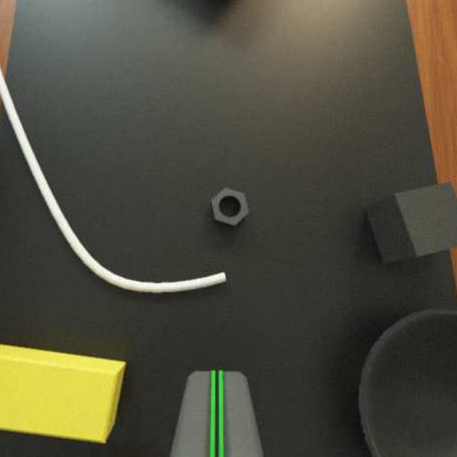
Lateral offset direction of the block located at [33, 392] relative to the TCP: left or right?
Left.
Sideways move to line up with the bowl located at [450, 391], please. Answer in centimetres.
Right by 16.7 cm.
I need to center on the nut. Shift left or right?
Right.
